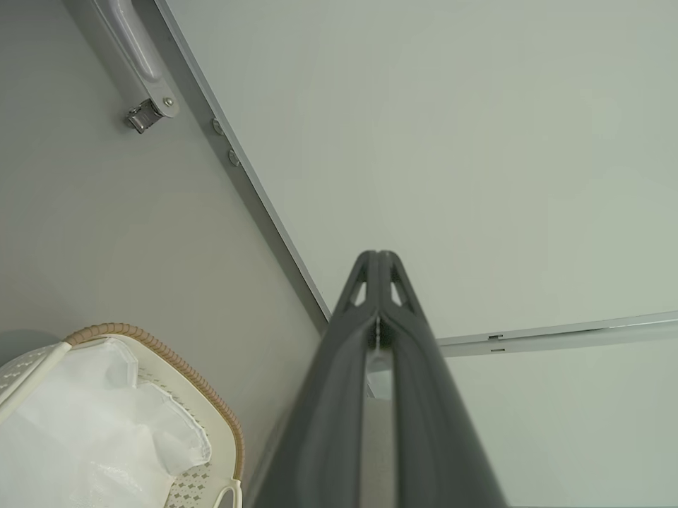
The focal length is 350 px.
Tell which is farther away: the basket seen at (126,336) or point (612,45).
(1) point (612,45)
(2) the basket seen at (126,336)
=> (1)
Give me the depth of point (308,216).
(1) 404 mm
(2) 201 mm
(3) 812 mm
(4) 1630 mm
=> (3)
distance from camera to point (119,94)?
(1) 1459 mm
(2) 624 mm
(3) 955 mm
=> (2)
If I'm looking through this camera, how far away is point (498,403)?
(1) 998 mm
(2) 554 mm
(3) 171 mm
(4) 308 mm
=> (1)
Estimate how far point (612,45) lies from the basket seen at (126,336) in the physical scene.
(1) 766 mm
(2) 351 mm
=> (1)
distance camera point (376,101)
(1) 349 mm
(2) 647 mm
=> (2)
What's the spatial distance between point (351,225) and point (498,403)?
(1) 1248 mm
(2) 731 mm
=> (2)
